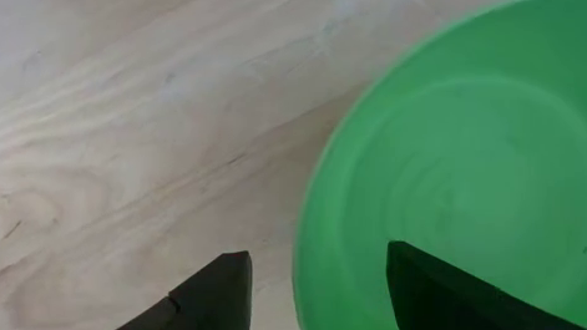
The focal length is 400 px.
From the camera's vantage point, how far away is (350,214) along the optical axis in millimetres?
135

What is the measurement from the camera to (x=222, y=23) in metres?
0.13

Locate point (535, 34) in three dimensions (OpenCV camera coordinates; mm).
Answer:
(69, -37, 120)

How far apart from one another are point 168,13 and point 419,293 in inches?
4.16

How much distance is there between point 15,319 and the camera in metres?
0.13

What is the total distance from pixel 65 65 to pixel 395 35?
0.339ft

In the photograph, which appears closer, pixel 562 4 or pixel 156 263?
pixel 562 4

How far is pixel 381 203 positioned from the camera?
135mm

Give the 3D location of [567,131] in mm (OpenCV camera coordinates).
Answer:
(88, -11, 133)

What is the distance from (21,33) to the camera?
122 millimetres

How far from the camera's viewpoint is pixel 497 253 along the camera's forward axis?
0.14m

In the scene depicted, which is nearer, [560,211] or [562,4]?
[562,4]

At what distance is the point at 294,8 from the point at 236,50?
0.073 feet

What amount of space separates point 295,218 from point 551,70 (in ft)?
0.30

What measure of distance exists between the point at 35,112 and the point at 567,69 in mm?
164

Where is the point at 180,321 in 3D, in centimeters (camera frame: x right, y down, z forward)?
(-1.8, 2.6, 6.4)

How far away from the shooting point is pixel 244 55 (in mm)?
127

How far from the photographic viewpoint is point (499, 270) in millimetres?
140

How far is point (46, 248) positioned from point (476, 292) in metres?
0.13

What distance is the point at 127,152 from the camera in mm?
128
